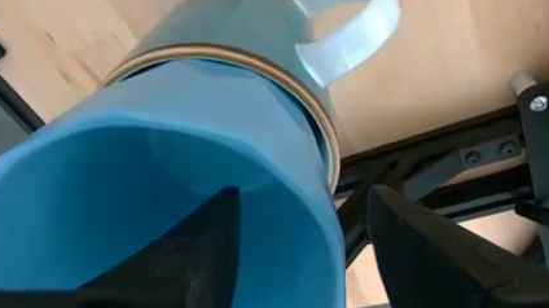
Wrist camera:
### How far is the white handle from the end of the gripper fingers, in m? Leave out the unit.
0.056

